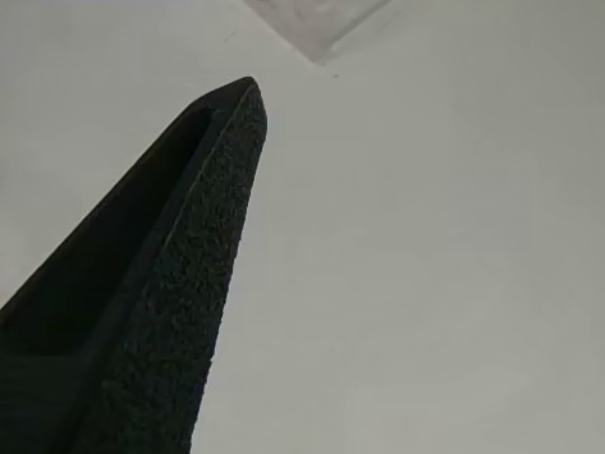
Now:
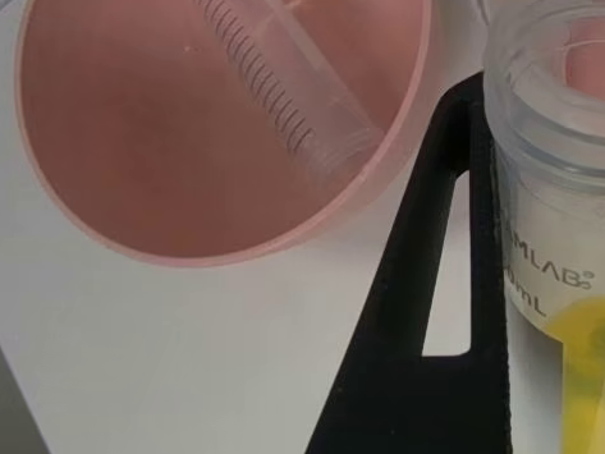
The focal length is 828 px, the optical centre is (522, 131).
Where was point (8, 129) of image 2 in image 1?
out of view
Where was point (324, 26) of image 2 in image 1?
out of view
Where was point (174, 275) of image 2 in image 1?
out of view
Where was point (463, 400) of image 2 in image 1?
on the gripper
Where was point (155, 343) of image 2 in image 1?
out of view
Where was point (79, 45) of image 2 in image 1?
out of view
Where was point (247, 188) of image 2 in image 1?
out of view
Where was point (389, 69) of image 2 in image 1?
out of view
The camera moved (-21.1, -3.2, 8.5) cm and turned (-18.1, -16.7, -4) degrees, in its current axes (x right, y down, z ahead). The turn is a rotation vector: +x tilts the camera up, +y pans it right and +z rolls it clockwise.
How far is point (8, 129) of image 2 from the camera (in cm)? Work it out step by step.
In image 1: out of view, so can't triangulate
Estimated depth ≈ 37.9 cm
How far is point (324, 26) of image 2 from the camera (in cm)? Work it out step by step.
In image 1: out of view, so can't triangulate
Estimated depth ≈ 33.7 cm
